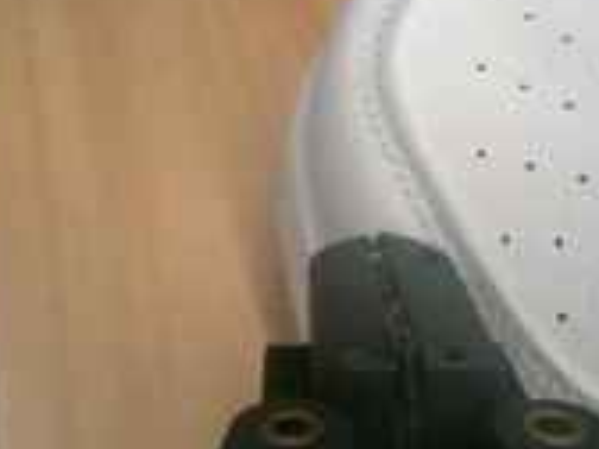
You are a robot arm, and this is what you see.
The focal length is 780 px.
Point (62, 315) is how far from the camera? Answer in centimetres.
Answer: 15.9 cm
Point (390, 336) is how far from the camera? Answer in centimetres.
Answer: 8.6 cm
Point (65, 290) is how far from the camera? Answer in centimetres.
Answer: 16.2 cm
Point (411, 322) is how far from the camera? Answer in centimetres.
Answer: 8.8 cm
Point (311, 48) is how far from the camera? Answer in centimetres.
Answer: 19.5 cm
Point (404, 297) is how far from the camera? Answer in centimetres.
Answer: 9.4 cm
